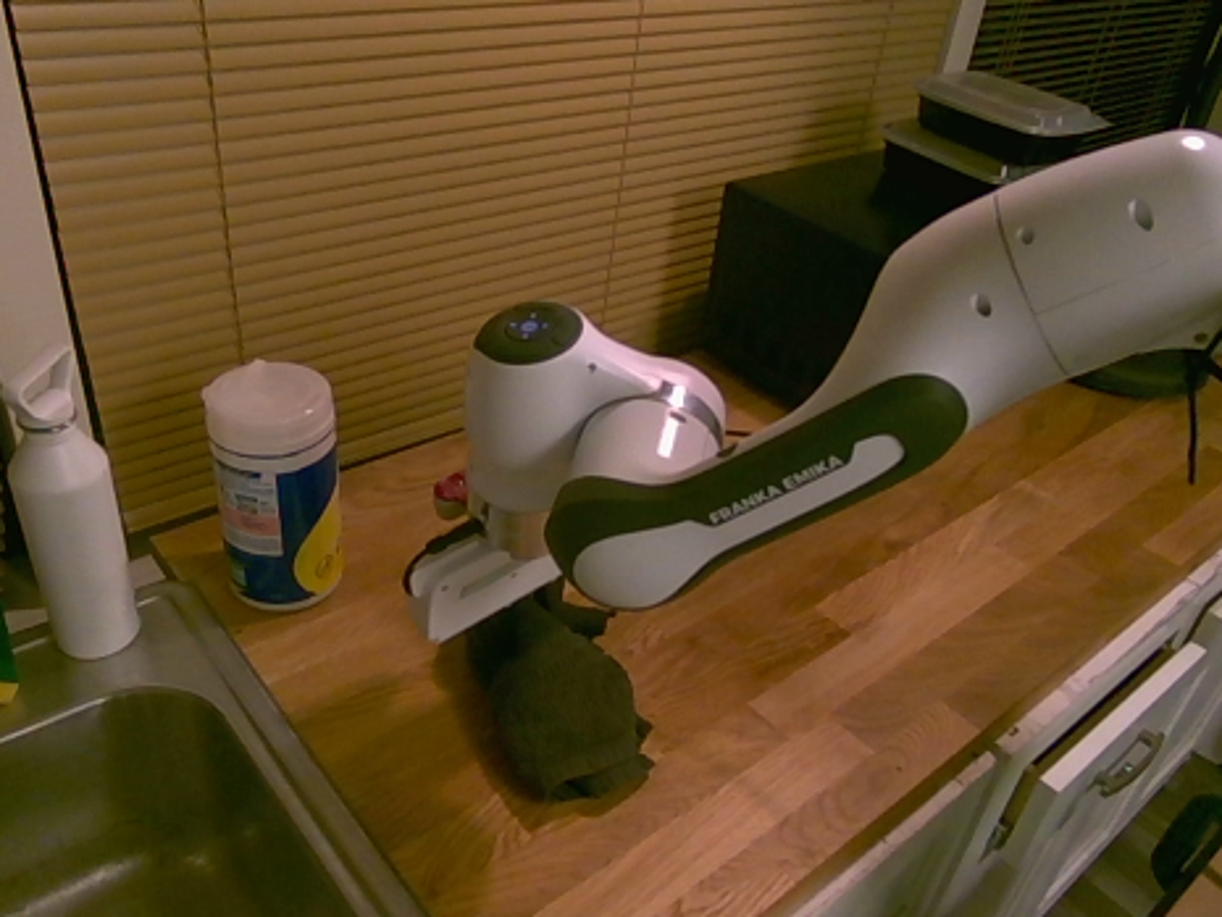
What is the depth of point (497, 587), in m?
0.806
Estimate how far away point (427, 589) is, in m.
0.770
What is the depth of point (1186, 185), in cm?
50.0
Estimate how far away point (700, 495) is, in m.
0.597
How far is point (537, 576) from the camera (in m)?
0.831
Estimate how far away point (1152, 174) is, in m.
0.508
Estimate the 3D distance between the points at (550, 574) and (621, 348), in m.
0.228
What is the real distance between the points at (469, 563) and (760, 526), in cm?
24.7
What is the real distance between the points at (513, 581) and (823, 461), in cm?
31.9
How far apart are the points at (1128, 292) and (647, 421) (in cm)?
27.5
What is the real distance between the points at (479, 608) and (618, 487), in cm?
23.2
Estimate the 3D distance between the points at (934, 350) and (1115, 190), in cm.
11.2
